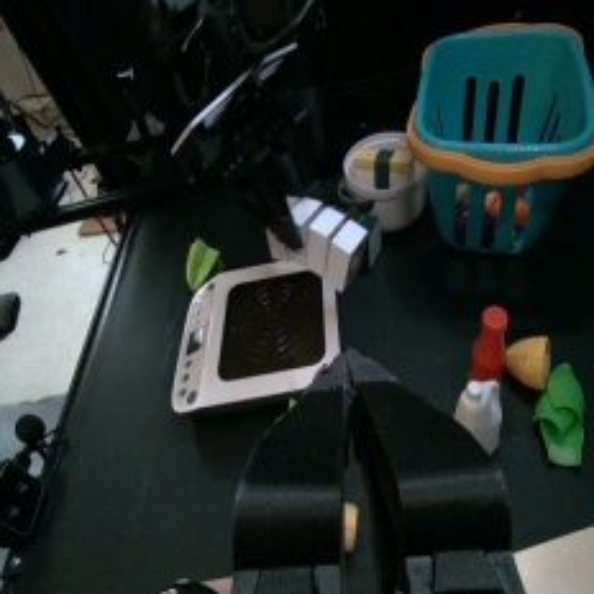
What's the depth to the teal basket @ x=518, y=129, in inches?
21.9 inches
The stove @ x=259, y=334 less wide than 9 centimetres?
No
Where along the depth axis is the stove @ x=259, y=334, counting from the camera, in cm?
40.2 centimetres
